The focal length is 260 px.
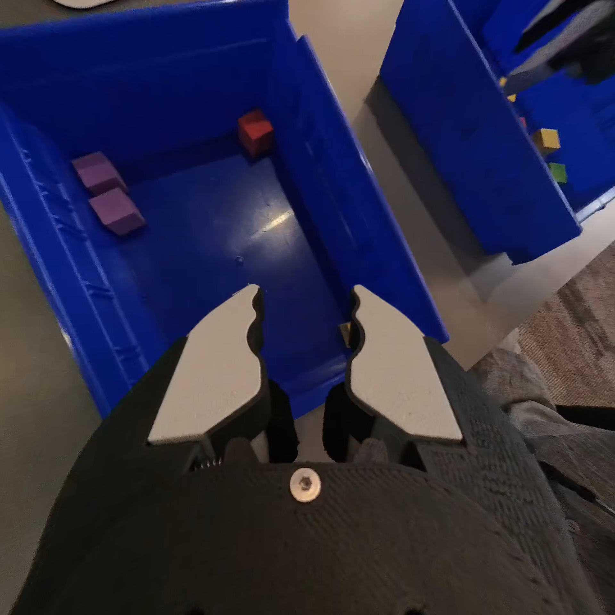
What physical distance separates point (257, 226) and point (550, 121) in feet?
1.38

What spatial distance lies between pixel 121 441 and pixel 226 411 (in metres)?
0.02

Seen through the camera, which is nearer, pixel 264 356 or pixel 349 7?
pixel 264 356

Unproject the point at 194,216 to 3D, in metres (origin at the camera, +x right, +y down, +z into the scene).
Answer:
(-0.112, -0.090, 0.255)

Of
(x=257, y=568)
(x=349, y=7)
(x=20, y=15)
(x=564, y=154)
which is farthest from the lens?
(x=564, y=154)

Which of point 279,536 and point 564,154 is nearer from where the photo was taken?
point 279,536

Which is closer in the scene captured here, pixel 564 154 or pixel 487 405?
pixel 487 405

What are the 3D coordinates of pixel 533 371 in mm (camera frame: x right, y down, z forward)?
(413, 116, 472)

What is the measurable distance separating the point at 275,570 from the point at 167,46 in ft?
0.93

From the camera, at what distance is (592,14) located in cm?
20.4

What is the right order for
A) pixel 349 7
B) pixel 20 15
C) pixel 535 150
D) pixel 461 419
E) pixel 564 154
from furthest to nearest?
pixel 564 154, pixel 349 7, pixel 20 15, pixel 535 150, pixel 461 419

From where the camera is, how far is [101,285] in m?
0.18

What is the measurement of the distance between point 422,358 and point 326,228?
0.665 ft

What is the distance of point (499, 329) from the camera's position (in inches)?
12.44

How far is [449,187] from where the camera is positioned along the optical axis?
1.037ft

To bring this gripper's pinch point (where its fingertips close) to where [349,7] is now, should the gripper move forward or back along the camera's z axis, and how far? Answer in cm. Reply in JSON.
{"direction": "forward", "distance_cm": 17.5}

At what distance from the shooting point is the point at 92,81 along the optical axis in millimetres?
182

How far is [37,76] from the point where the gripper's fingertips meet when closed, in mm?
223

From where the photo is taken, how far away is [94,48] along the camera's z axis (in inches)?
6.56

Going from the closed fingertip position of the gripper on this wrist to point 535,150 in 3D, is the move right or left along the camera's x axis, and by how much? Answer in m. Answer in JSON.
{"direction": "right", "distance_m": 0.196}

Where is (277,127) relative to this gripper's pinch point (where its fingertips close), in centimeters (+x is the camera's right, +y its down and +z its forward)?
(-2.9, -17.2, 11.6)

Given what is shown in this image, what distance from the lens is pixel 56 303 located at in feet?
0.45

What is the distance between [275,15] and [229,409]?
27.7 centimetres

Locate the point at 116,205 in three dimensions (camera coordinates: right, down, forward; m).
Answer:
(-0.162, -0.086, 0.218)

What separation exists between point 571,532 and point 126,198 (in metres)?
0.55

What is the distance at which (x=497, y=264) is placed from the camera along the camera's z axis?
12.81 inches

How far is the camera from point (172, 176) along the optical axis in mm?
255
